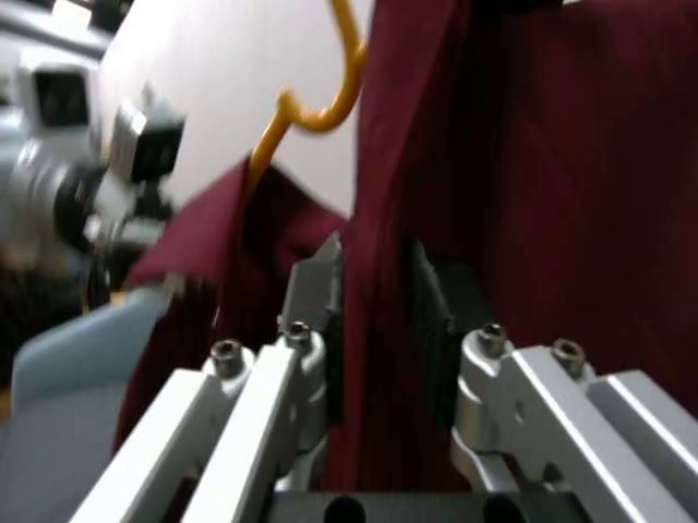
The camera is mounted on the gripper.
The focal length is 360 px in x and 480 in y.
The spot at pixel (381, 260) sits 12.6 centimetres from the camera.
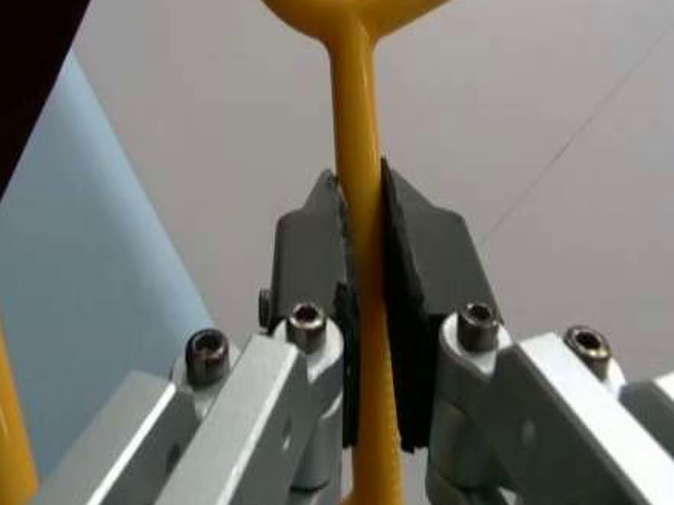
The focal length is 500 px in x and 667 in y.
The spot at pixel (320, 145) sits 66.5 centimetres from the camera.
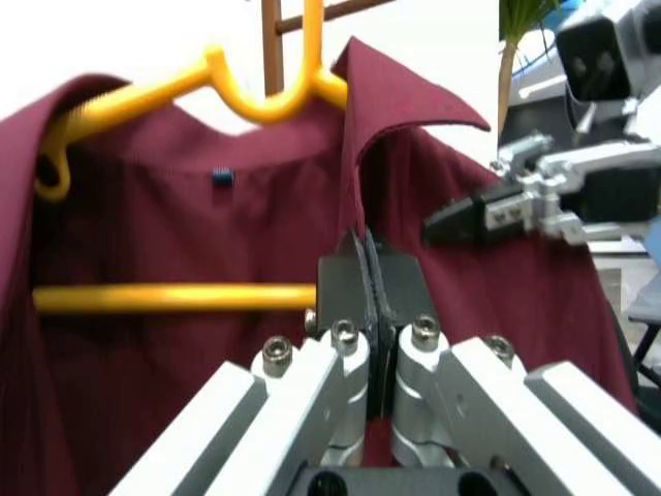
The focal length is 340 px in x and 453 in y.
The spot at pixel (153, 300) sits 17.0 centimetres from the camera.
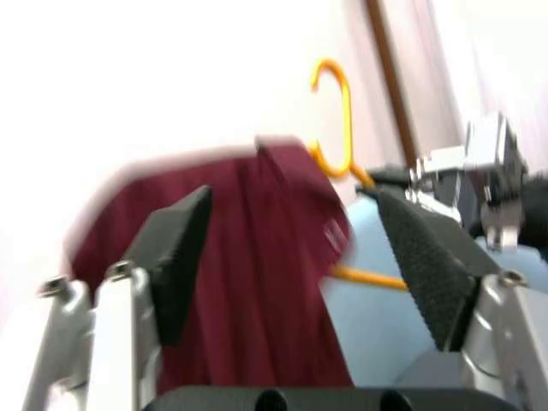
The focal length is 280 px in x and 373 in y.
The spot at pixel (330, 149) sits 84.4 centimetres from the camera.
